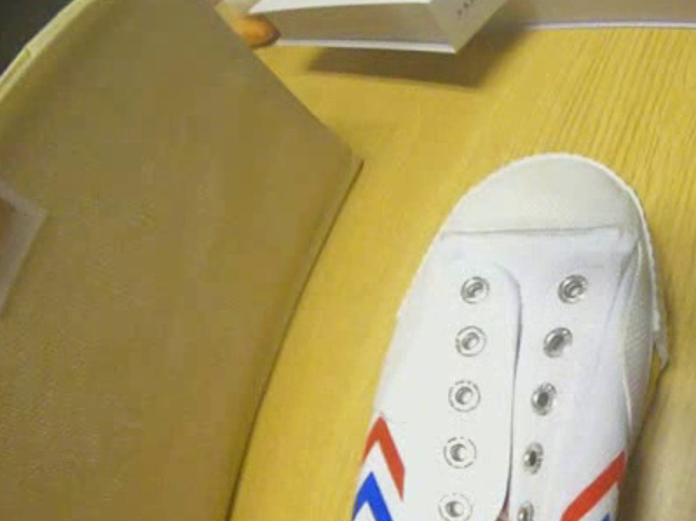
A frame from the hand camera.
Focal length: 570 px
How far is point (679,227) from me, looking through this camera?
The depth is 18.5 centimeters.
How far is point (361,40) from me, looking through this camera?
The depth is 29.1 centimeters.
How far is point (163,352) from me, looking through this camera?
The depth is 22.6 centimeters.
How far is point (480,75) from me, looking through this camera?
The depth is 28.9 centimeters.
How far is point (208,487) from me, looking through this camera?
The depth is 24.3 centimeters.
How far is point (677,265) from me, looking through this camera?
The depth is 17.8 centimeters.
